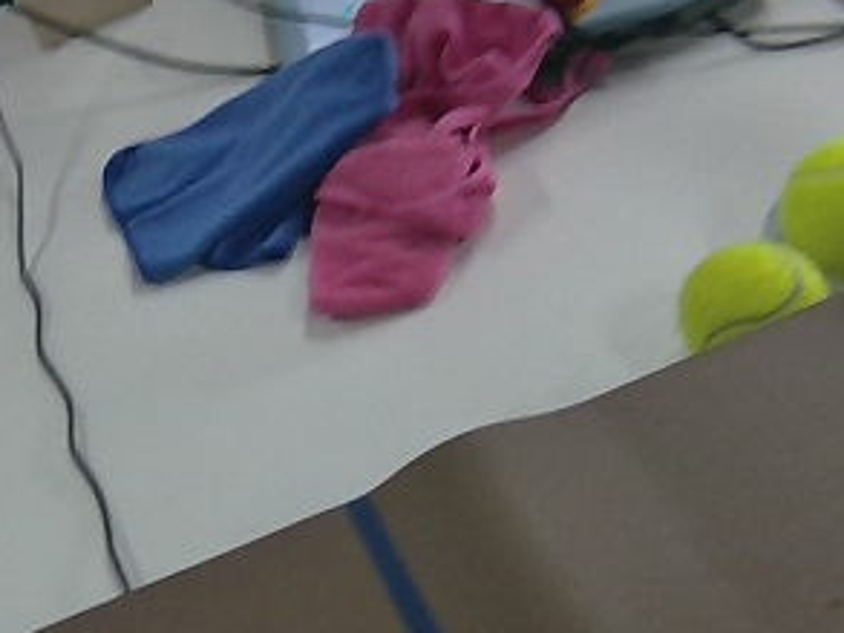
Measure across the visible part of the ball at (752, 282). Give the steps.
True span: about 5.6 cm
Endpoints: (681, 314), (807, 259)
Span in the image = sqrt((807 - 681)^2 + (314 - 259)^2) = 137 px
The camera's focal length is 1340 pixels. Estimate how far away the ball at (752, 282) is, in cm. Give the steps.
Distance = focal length * true span / span in the image = 1340 * 5.6 / 137 = 54.8 cm
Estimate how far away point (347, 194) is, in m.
0.72
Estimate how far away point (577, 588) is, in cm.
42.9
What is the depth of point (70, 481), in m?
0.68
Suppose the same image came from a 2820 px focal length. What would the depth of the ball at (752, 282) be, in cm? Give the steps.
Distance = focal length * true span / span in the image = 2820 * 5.6 / 137 = 115.3 cm
